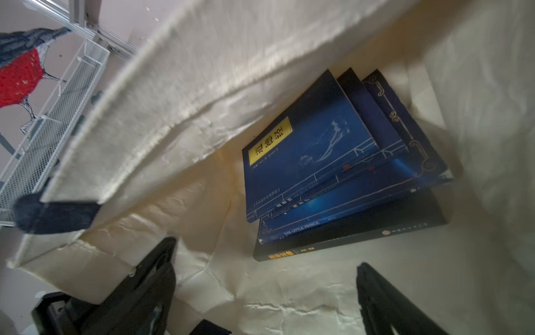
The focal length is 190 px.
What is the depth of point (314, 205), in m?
0.220
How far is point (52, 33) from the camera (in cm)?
53.9
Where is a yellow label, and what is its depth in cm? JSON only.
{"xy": [281, 130], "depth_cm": 28.7}
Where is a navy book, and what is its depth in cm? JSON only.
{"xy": [393, 147], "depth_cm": 18.0}
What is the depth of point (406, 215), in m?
0.159
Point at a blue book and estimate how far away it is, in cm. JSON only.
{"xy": [318, 138], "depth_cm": 23.4}
